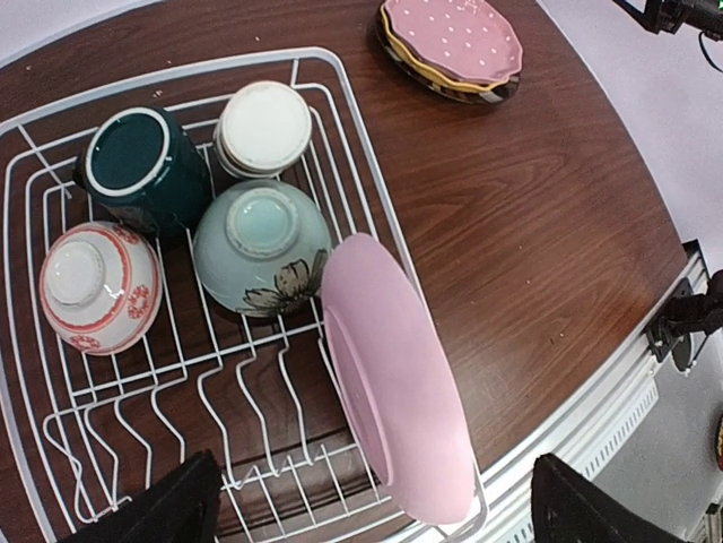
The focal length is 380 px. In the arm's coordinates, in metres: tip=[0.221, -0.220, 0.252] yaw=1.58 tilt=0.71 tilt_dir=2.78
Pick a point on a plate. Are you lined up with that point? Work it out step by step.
Plate: at (398, 389)
Going straight down, the gripper lands at: (293, 401)
Error right in the picture ≈ 0.034 m
Error up in the picture ≈ 0.021 m
Picture right, in the arm's axes = (cos(yaw), sin(yaw)) = (cos(1.58), sin(1.58)) = (-0.009, 1.000)
Picture up, in the arm's axes = (-sin(yaw), cos(yaw)) = (-1.000, -0.009)
Move = error right × picture right + error up × picture up = 0.034 × (-0.009, 1.000) + 0.021 × (-1.000, -0.009) = (-0.021, 0.034) m
Target = tip + move = (0.221, -0.220) + (-0.021, 0.034) = (0.200, -0.186) m
Length of the move = √((-0.021)² + 0.034²) = 0.040 m
Lined up (within 0.02 m)? 0.040 ≥ 0.02, so no
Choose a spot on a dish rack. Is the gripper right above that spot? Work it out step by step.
Dish rack: at (98, 429)
Going straight down, the gripper lands at: (293, 401)
Error right in the picture ≈ -0.182 m
Error up in the picture ≈ -0.040 m
Picture right, in the arm's axes = (cos(yaw), sin(yaw)) = (cos(1.58), sin(1.58)) = (-0.009, 1.000)
Picture up, in the arm's axes = (-sin(yaw), cos(yaw)) = (-1.000, -0.009)
Move = error right × picture right + error up × picture up = -0.182 × (-0.009, 1.000) + (-0.040) × (-1.000, -0.009) = (0.042, -0.182) m
Target = tip + move = (0.221, -0.220) + (0.042, -0.182) = (0.263, -0.402) m
Length of the move = √(0.042² + (-0.182)²) = 0.187 m
Lined up (within 0.02 m)? 0.187 ≥ 0.02, so no
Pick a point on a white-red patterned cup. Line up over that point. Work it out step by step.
White-red patterned cup: at (98, 287)
Going straight down, the gripper lands at: (293, 401)
Error right in the picture ≈ -0.152 m
Error up in the picture ≈ 0.075 m
Picture right, in the arm's axes = (cos(yaw), sin(yaw)) = (cos(1.58), sin(1.58)) = (-0.009, 1.000)
Picture up, in the arm's axes = (-sin(yaw), cos(yaw)) = (-1.000, -0.009)
Move = error right × picture right + error up × picture up = -0.152 × (-0.009, 1.000) + 0.075 × (-1.000, -0.009) = (-0.074, -0.153) m
Target = tip + move = (0.221, -0.220) + (-0.074, -0.153) = (0.147, -0.373) m
Length of the move = √((-0.074)² + (-0.153)²) = 0.170 m
Lined up before moving (within 0.02 m)? 0.170 ≥ 0.02, so no
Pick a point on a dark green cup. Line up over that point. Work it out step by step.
Dark green cup: at (141, 169)
Going straight down, the gripper lands at: (293, 401)
Error right in the picture ≈ -0.125 m
Error up in the picture ≈ 0.152 m
Picture right, in the arm's axes = (cos(yaw), sin(yaw)) = (cos(1.58), sin(1.58)) = (-0.009, 1.000)
Picture up, in the arm's axes = (-sin(yaw), cos(yaw)) = (-1.000, -0.009)
Move = error right × picture right + error up × picture up = -0.125 × (-0.009, 1.000) + 0.152 × (-1.000, -0.009) = (-0.151, -0.126) m
Target = tip + move = (0.221, -0.220) + (-0.151, -0.126) = (0.070, -0.346) m
Length of the move = √((-0.151)² + (-0.126)²) = 0.197 m
Lined up before moving (within 0.02 m)? 0.197 ≥ 0.02, so no
